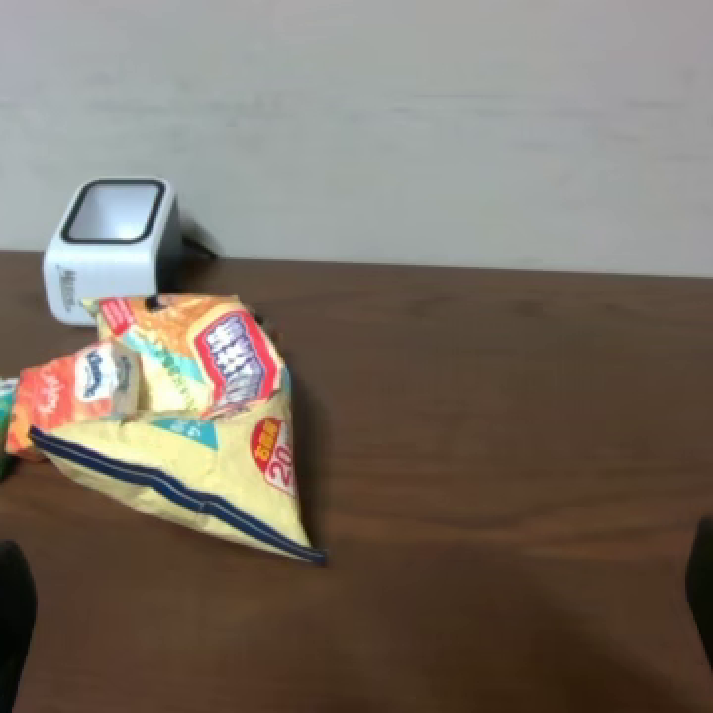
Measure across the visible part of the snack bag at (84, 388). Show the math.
True span ~ 7.9 cm
Opposite edges: (8, 426), (138, 362)
Span in the image = sqrt((138 - 8)**2 + (426 - 362)**2) = 145 px
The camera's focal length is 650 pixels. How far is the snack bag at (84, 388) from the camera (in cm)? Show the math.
Depth = focal length * true span / span in the image = 650 * 7.9 / 145 = 35.4 cm
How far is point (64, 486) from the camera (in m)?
0.355
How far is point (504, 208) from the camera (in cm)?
57.1
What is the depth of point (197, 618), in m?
0.283
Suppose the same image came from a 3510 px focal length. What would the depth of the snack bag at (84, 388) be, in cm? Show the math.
Depth = focal length * true span / span in the image = 3510 * 7.9 / 145 = 191.2 cm
